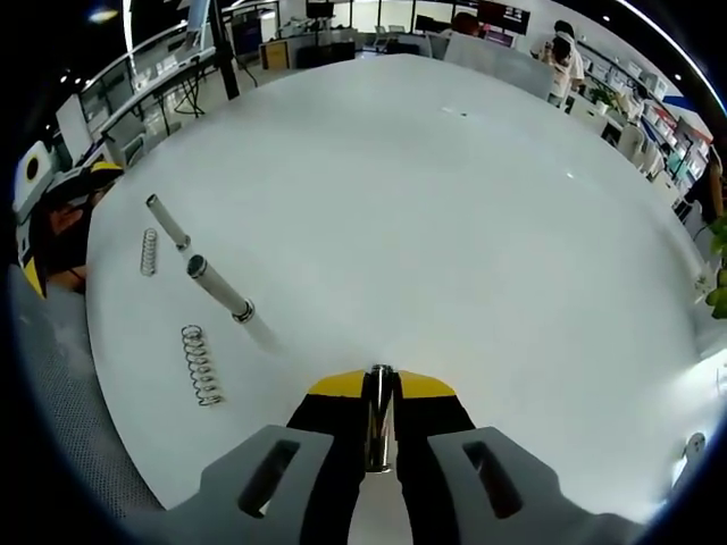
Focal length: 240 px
the depth at pixel [191, 225]? (in inches)
7.1
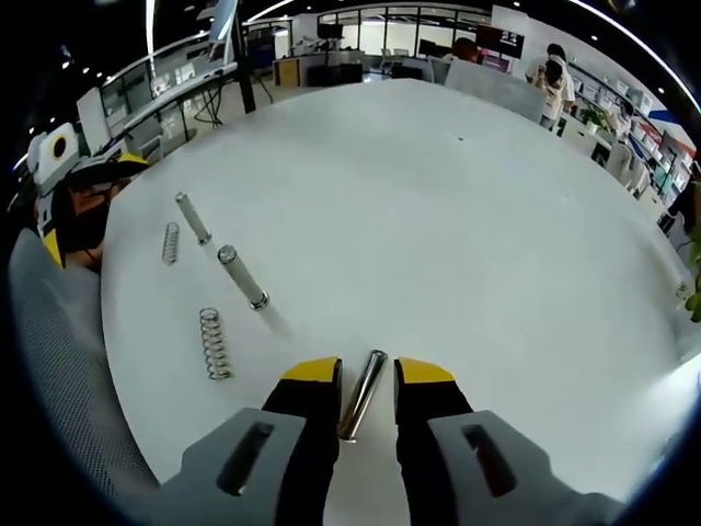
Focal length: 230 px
the depth at pixel [385, 421]? (in inches)
4.4
